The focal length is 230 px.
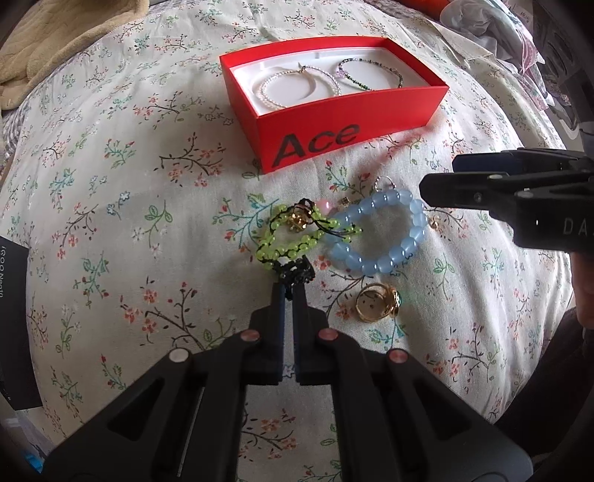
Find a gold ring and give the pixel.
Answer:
(375,304)

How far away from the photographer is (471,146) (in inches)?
7.49

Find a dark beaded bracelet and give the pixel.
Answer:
(371, 74)

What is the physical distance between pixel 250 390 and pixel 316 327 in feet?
0.227

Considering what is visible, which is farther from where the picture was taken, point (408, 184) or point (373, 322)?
point (408, 184)

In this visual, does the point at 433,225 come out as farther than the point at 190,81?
No

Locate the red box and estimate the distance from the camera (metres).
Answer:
(334,122), 0.138 metres

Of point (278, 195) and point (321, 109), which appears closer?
point (321, 109)

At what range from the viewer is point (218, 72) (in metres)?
0.194

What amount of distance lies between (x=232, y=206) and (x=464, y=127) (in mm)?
295

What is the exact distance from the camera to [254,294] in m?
0.133

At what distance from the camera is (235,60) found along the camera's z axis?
0.142 metres

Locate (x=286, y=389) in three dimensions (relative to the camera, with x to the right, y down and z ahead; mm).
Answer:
(0, 91, 111)

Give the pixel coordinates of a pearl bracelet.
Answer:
[301, 87]

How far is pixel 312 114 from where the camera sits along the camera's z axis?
123 mm

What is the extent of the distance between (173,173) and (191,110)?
2.86 inches

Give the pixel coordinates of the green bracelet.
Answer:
[297,232]

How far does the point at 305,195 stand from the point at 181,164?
0.097 m

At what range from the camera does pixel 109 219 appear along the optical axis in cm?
13.6

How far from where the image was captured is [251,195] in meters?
0.153

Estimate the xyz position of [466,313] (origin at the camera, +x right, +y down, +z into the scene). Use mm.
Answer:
(133, 59, 123)

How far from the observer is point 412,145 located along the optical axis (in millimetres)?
165

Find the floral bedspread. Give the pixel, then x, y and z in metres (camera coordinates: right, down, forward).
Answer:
(111, 223), at (-0.132, -0.008, 0.135)
